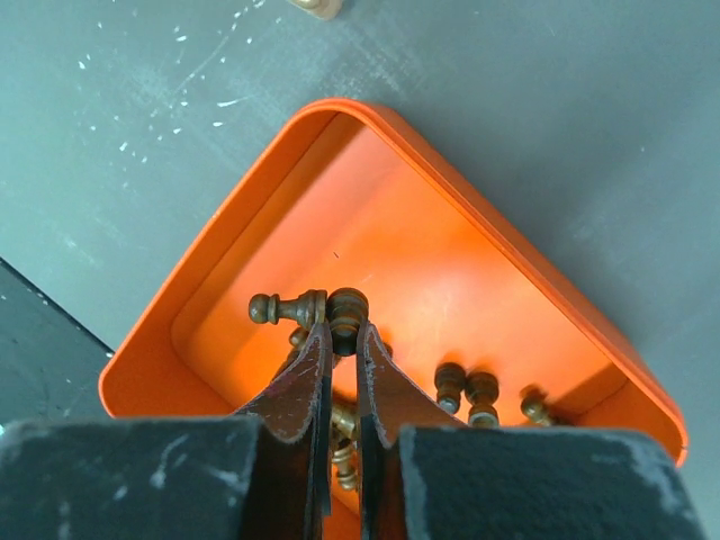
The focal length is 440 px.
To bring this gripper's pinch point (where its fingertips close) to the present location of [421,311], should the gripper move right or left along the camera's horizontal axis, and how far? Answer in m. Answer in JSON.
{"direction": "right", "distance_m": 0.034}

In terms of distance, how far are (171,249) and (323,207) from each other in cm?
9.1

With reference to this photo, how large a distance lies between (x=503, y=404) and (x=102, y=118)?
0.250 metres

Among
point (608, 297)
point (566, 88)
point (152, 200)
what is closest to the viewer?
point (566, 88)

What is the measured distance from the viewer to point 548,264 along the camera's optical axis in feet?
0.600

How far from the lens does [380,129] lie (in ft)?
0.458

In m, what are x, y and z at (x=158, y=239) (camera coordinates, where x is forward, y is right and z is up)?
(0.238, -0.109, 0.019)

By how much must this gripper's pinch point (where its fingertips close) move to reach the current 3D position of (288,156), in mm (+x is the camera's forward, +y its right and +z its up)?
(32, -25, 68)

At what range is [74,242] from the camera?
0.250 m

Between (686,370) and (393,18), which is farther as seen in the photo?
(686,370)

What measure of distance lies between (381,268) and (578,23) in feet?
0.418

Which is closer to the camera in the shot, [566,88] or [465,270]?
[566,88]

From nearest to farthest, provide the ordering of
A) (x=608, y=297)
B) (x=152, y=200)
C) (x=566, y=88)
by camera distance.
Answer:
(x=566, y=88), (x=608, y=297), (x=152, y=200)

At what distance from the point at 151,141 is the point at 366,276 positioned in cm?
12.7

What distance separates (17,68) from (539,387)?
30.8 centimetres

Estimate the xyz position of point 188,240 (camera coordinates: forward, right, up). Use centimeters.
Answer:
(23.4, -9.1, 1.8)

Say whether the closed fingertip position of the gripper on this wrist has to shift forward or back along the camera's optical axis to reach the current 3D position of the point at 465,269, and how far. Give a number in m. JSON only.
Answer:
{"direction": "forward", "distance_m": 0.056}

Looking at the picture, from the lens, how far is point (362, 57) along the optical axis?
18.7cm

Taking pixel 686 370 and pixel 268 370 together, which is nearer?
pixel 686 370

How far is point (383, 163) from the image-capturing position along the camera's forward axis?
197 mm

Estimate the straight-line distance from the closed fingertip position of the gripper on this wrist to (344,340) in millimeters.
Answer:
19

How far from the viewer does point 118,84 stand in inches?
8.42

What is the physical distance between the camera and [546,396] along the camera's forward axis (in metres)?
0.217

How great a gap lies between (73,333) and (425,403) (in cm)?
26.7

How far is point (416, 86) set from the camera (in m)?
0.186

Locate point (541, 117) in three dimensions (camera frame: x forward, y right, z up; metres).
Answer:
(0.180, 0.075, 0.064)

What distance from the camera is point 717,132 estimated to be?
0.554ft
